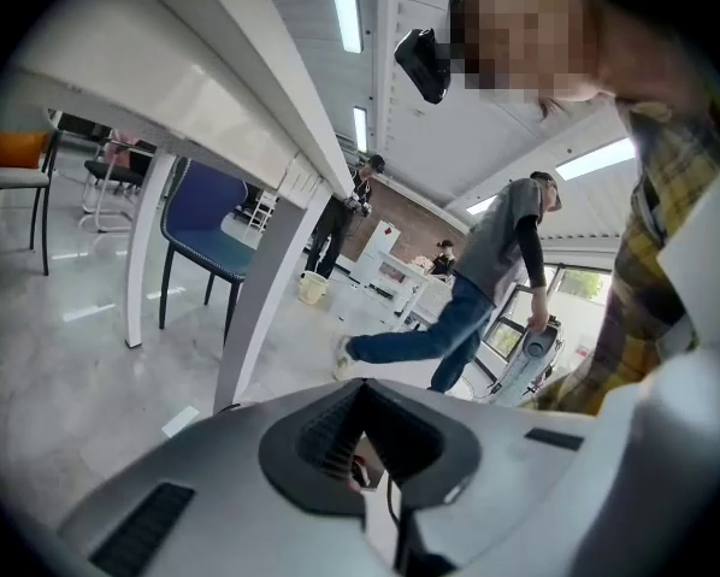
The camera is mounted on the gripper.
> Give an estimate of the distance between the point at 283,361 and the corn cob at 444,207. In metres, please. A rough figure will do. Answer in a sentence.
I can't answer that: there isn't a corn cob in the photo.
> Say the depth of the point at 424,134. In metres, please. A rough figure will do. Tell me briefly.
About 2.2 metres.
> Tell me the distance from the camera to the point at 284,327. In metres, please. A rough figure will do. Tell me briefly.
Its depth is about 1.2 metres.
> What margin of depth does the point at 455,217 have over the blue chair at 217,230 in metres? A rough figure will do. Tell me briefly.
3.2 metres more distance.
